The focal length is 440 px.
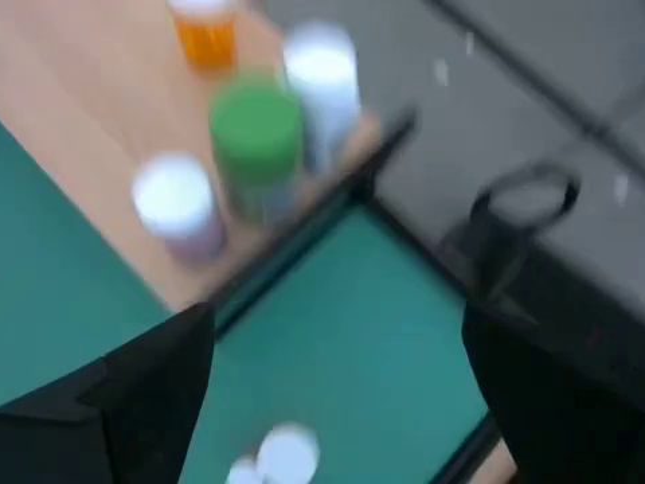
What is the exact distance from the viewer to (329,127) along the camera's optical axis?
0.803ft

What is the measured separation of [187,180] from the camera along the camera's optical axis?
20.9 cm

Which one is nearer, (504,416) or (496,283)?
(504,416)

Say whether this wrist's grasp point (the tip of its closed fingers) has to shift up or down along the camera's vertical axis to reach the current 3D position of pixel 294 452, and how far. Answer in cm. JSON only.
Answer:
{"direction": "down", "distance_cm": 13.9}

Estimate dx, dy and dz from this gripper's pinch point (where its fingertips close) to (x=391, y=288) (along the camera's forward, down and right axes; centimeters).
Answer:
(32.7, 2.7, 6.4)

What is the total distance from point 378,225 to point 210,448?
0.266 metres

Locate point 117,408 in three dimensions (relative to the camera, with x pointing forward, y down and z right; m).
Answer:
(0.059, 0.023, -0.029)

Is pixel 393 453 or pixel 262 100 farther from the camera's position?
pixel 393 453

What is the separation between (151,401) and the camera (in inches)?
2.72

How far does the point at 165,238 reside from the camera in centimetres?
22.0

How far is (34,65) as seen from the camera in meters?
0.298

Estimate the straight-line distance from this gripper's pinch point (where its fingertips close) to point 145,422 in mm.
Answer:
54

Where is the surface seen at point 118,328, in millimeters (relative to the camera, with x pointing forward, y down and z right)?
(394, 81, -191)

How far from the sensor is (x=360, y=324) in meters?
0.422

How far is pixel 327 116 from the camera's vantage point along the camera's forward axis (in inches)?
9.37

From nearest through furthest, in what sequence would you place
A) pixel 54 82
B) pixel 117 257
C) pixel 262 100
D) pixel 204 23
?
1. pixel 262 100
2. pixel 204 23
3. pixel 54 82
4. pixel 117 257

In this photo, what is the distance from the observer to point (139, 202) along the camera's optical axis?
0.206 m

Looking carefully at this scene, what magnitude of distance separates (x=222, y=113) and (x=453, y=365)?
12.99 inches

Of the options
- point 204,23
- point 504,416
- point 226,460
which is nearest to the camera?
point 504,416

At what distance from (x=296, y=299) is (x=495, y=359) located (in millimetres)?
336

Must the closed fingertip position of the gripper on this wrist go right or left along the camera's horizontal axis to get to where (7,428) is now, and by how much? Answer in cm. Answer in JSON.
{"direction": "left", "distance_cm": 3.4}

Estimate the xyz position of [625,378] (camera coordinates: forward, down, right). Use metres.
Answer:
(0.068, 0.021, 0.046)

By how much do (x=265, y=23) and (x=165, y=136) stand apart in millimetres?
119

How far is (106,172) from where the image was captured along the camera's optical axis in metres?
0.283

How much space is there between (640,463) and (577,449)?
0.012m

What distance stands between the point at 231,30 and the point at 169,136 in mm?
84
